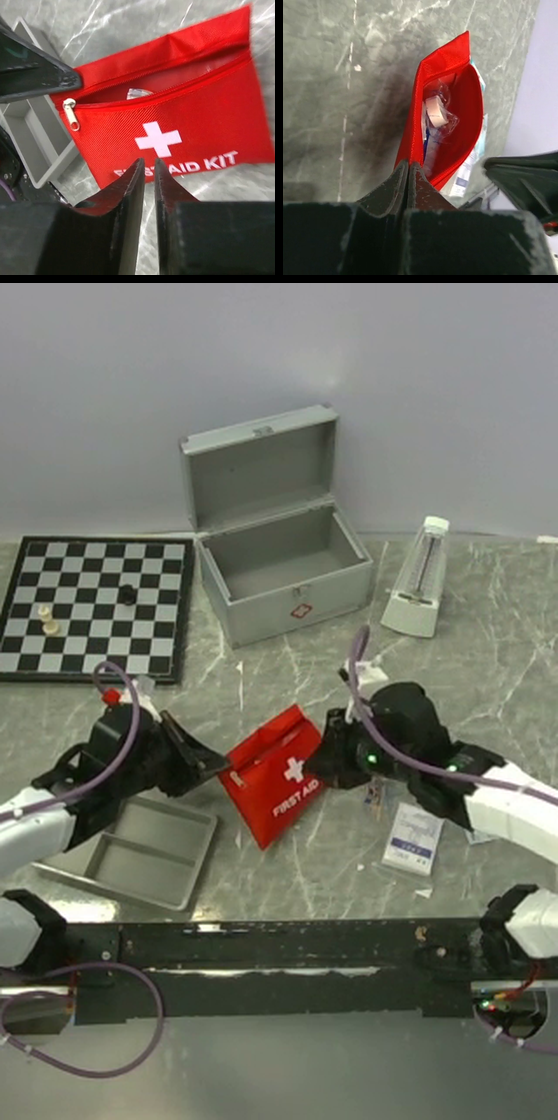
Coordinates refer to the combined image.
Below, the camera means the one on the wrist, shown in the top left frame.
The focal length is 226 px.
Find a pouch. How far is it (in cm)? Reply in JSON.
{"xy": [198, 115], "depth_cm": 17.2}
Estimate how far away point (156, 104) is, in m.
0.167
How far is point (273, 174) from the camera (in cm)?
20.9
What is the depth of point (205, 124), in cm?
17.6
